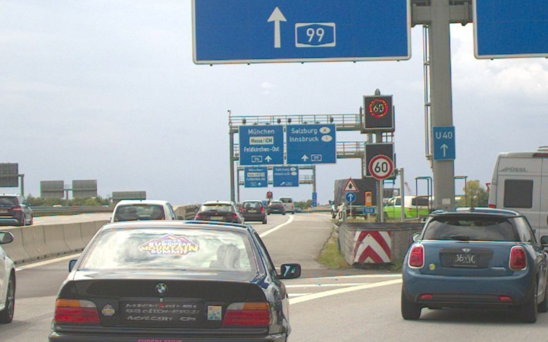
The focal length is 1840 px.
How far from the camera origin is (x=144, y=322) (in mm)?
11790

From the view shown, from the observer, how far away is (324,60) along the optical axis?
48.8 meters

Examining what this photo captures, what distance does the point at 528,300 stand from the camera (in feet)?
74.2

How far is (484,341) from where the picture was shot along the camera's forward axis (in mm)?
20134

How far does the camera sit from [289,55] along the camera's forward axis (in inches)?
1916

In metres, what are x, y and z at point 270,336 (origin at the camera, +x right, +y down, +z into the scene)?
(-0.03, 1.08, 12.06)

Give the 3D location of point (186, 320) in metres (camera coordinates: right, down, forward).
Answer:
(-0.58, 0.98, 12.20)

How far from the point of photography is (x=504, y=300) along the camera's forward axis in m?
22.6

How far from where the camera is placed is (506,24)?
160 feet

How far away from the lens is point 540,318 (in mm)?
22871

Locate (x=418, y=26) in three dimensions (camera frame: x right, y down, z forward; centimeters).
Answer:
(380, -380, 4867)

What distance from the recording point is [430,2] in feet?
159
